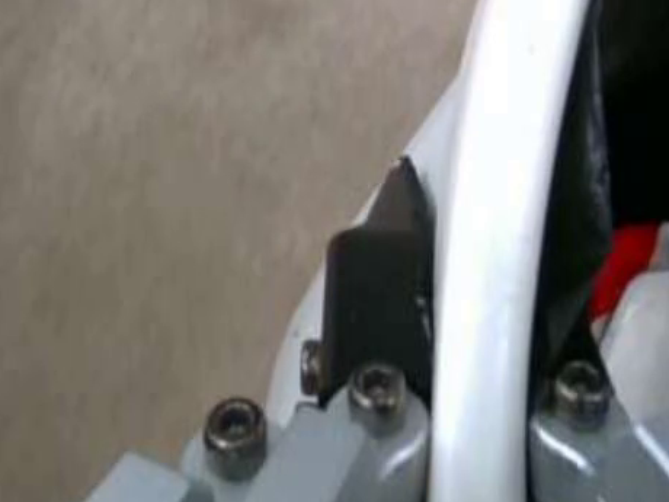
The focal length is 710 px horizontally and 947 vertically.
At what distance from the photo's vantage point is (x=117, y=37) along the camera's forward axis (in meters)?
0.578

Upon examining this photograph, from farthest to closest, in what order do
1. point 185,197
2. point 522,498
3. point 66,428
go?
point 185,197, point 66,428, point 522,498

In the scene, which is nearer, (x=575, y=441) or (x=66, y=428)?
(x=575, y=441)

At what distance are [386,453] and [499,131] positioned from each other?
0.038 metres

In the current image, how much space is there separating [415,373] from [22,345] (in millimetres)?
404

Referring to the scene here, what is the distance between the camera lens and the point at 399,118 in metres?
0.603

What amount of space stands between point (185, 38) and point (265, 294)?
0.196 meters

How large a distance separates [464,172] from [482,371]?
22mm

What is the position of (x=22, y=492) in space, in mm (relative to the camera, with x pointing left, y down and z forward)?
(176, 102, 415)

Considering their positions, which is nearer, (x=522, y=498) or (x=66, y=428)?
(x=522, y=498)

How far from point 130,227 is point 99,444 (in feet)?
0.389

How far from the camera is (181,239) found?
0.504 metres

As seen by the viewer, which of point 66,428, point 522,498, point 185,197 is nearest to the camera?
point 522,498

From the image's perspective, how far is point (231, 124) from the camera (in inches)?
22.06

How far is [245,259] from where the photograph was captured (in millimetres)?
507

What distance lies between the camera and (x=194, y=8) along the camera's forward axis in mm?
611

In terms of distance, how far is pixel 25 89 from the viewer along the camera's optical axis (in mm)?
536

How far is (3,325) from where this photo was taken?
45.4 cm

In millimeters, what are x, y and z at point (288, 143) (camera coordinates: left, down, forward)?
(35, -64, 565)

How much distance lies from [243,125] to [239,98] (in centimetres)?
2.3

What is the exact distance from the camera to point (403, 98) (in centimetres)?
61.4

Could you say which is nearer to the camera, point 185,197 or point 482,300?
point 482,300

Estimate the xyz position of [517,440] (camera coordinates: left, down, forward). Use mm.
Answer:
(-25, 19, 97)
